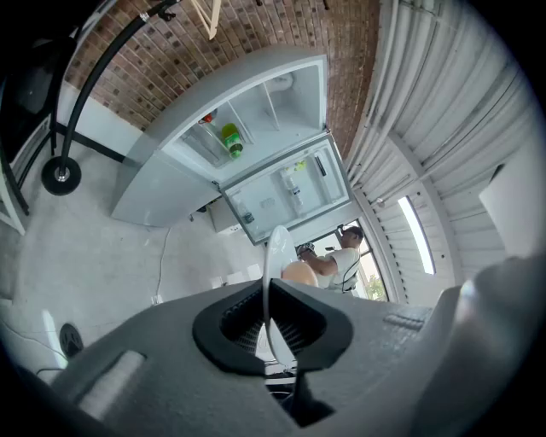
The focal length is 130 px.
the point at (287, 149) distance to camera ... 0.75 metres
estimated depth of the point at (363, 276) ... 3.03 metres
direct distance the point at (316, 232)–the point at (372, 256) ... 1.90 metres
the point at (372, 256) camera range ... 3.07 metres
